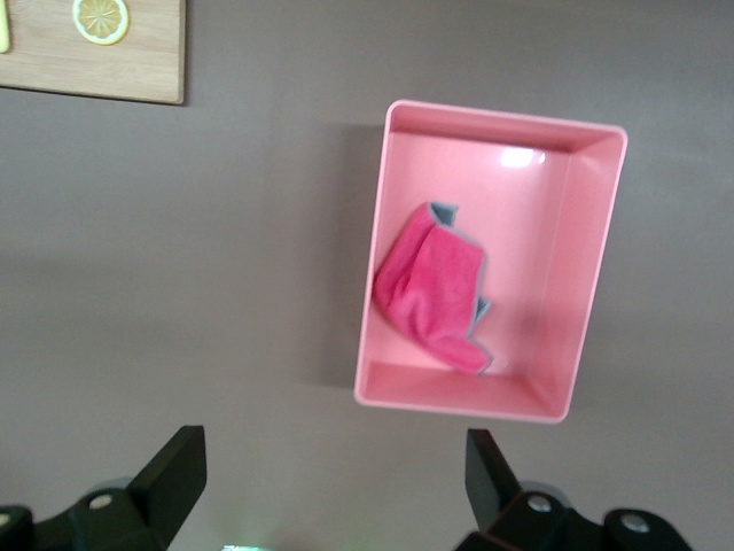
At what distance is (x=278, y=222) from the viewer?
1.807 feet

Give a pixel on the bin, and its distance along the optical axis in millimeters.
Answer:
(592, 276), 471 millimeters

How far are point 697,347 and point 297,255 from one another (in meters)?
0.541

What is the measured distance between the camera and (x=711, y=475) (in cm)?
62.3

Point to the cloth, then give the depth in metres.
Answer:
[429, 287], 0.555 metres

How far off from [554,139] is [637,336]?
0.941 feet

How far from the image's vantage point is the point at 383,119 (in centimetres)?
52.8

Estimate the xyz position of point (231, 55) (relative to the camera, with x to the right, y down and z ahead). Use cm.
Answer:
(-16.1, -25.7, 51.1)

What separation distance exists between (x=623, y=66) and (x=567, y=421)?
456 millimetres

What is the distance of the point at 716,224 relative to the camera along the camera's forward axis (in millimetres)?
551

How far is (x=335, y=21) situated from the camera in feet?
1.657

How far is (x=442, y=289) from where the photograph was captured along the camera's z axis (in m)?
0.554

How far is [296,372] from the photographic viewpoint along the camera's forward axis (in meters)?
0.591

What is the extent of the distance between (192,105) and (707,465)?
32.89 inches

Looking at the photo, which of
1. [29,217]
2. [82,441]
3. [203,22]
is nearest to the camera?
[203,22]

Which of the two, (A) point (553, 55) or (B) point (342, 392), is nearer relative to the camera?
(A) point (553, 55)

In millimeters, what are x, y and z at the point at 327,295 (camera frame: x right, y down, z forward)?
(-55, 23, 571)

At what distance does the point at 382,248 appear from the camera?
0.558 meters

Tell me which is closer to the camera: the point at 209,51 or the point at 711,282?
the point at 209,51
